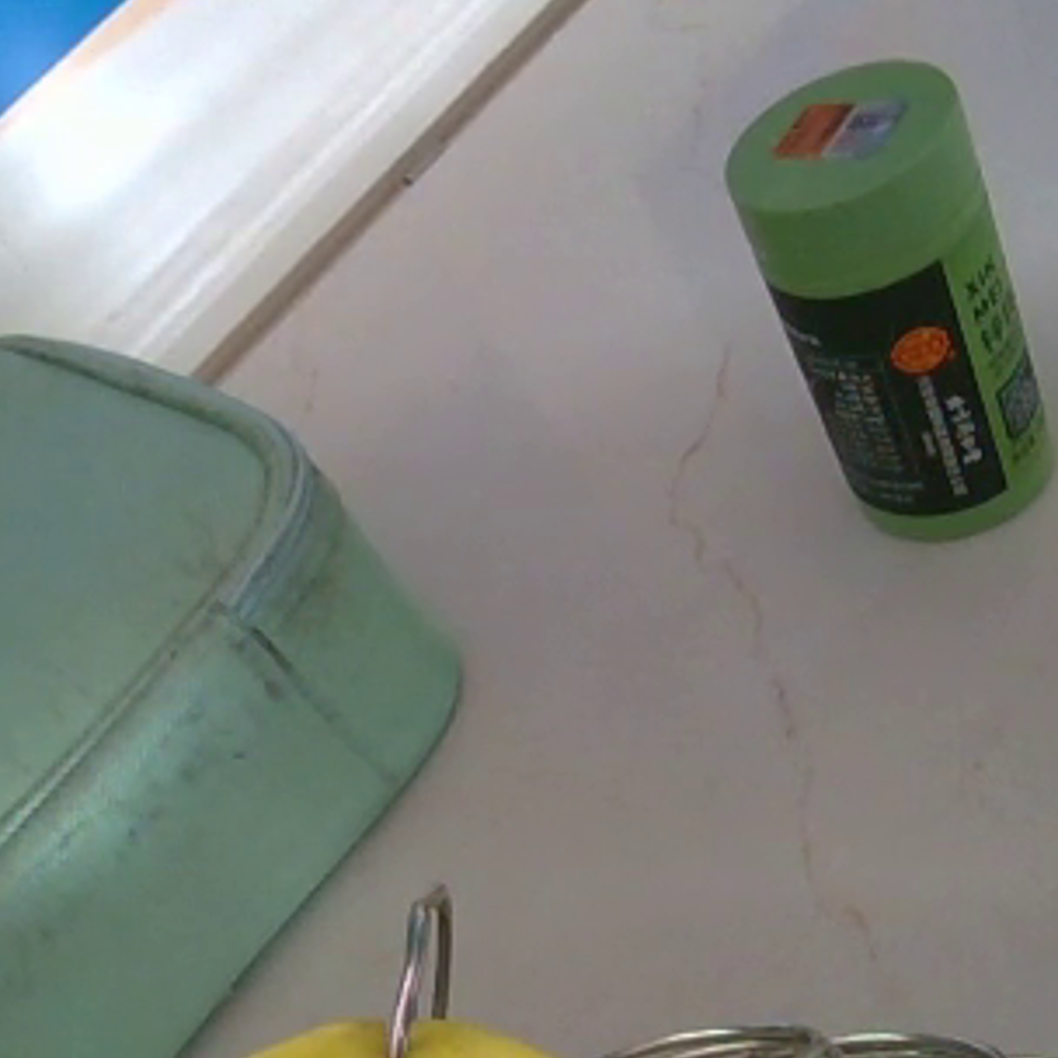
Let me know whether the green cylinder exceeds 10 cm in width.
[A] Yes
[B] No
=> [B] No
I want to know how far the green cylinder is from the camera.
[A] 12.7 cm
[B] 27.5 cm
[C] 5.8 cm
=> [B] 27.5 cm
